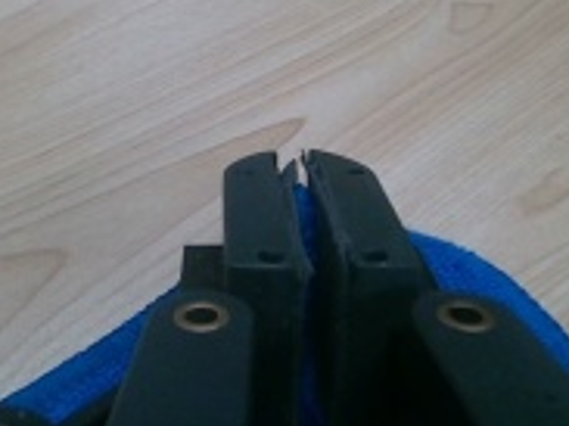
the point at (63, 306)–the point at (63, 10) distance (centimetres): 8.7
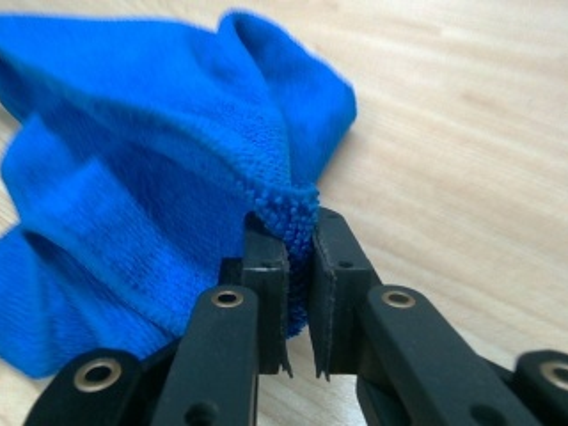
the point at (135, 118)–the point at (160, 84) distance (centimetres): 3.1
